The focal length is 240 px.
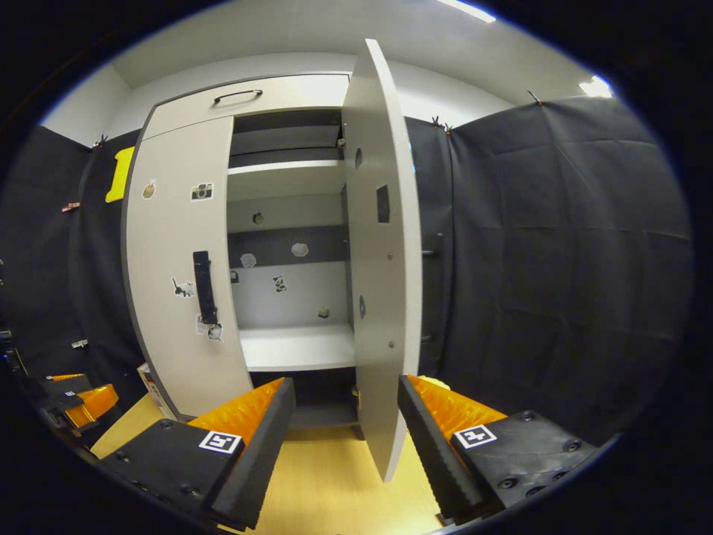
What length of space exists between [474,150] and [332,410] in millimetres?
1328

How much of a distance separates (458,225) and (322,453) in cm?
117.1

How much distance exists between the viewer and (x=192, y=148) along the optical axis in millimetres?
318

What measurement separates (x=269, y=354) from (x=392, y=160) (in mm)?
503

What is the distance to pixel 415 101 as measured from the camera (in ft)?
3.18

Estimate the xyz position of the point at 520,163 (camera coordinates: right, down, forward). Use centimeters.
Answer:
(70.1, -50.1, 73.5)

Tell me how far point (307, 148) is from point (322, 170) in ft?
0.92

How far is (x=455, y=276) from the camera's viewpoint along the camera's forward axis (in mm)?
1068

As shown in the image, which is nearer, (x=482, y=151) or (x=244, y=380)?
(x=244, y=380)

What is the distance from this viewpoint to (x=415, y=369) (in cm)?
18.5

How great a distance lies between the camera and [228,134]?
0.35 m

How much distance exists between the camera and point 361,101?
251 millimetres

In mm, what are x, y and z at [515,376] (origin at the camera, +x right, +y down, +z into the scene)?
(708, 526, 761)

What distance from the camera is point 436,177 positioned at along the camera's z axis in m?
0.99

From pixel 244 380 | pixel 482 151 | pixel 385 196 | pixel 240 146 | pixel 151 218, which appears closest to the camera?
pixel 385 196

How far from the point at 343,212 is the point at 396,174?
48.5 cm

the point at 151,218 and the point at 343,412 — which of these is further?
the point at 343,412

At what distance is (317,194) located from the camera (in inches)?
27.19

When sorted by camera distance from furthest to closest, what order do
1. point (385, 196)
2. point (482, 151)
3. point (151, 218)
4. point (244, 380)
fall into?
1. point (482, 151)
2. point (244, 380)
3. point (151, 218)
4. point (385, 196)

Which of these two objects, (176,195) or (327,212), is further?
(327,212)

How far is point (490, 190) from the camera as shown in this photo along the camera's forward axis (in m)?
0.90

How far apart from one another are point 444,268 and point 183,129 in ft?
3.57

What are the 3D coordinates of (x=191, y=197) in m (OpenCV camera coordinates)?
(-0.295, -0.148, 0.336)
